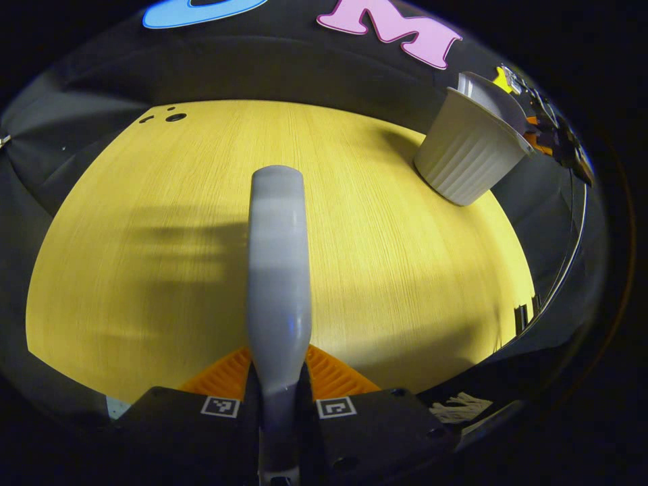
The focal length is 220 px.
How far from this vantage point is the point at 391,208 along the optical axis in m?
0.307

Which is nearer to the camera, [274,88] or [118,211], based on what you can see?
[118,211]

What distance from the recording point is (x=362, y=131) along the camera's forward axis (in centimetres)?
43.7

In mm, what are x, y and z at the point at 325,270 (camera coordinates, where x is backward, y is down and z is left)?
(-221, 32, -1)

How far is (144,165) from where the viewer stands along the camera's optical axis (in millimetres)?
229

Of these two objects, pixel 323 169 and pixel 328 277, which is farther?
pixel 323 169

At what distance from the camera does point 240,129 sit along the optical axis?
0.329 meters

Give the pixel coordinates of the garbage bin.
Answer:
[466, 159]

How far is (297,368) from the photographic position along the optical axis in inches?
3.77

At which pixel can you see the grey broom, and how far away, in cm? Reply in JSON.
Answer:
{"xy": [278, 270], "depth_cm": 10.6}

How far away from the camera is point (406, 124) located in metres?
0.529

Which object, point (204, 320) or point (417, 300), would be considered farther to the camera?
point (417, 300)

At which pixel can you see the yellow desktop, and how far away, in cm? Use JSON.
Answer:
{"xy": [131, 284], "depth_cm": 14.7}

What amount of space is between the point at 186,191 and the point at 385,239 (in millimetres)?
262

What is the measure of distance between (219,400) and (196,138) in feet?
1.337

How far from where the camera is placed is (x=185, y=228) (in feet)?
0.654

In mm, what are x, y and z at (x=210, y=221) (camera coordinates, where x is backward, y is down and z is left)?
(-213, -28, 123)

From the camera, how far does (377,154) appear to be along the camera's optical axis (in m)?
0.389

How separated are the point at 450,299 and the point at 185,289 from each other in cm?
31.3

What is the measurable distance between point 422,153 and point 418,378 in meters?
0.414
